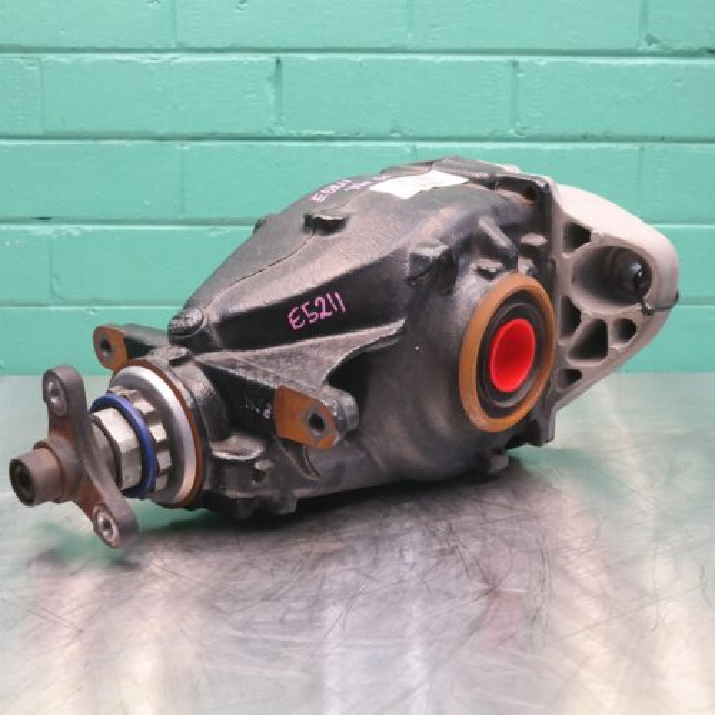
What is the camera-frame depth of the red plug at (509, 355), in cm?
70.3
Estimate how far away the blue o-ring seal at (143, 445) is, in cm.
62.4
